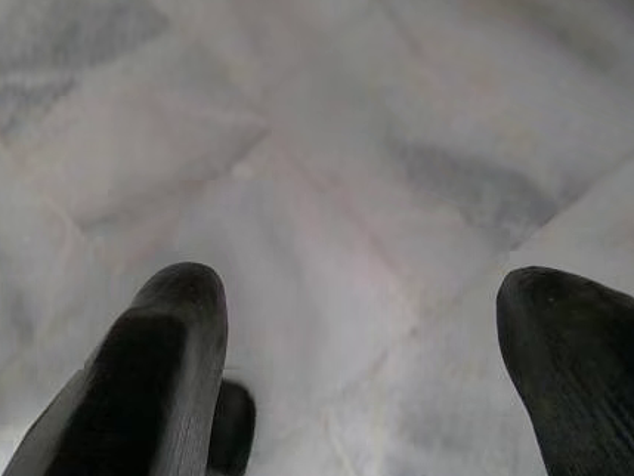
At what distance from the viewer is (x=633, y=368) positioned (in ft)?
0.222

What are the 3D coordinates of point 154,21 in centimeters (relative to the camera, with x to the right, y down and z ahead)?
(-19.7, -26.2, 71.0)

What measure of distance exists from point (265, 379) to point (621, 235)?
1.406ft

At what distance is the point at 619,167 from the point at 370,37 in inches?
12.73

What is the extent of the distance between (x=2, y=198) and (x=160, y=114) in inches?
8.34

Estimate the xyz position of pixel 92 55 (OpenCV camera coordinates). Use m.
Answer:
(-0.271, -0.220, 0.702)

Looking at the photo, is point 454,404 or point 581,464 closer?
point 581,464

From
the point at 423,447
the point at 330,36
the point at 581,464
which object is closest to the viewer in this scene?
the point at 581,464

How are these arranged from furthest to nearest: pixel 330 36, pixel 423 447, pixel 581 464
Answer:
pixel 330 36 > pixel 423 447 > pixel 581 464

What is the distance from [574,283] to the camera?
0.089 metres

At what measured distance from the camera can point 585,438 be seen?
0.248ft

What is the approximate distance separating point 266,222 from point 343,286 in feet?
0.370

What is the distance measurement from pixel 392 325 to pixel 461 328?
76 mm

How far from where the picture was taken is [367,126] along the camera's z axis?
696mm

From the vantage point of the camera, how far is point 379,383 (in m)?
0.655

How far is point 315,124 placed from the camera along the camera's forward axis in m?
0.695

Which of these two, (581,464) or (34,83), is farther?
(34,83)

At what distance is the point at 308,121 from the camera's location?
695 millimetres

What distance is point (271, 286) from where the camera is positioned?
668mm

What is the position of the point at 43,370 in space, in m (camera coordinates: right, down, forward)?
(-0.310, 0.150, 0.651)

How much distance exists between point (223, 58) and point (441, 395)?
0.460 meters

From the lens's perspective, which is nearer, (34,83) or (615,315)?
(615,315)

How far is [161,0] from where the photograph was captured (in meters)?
0.714
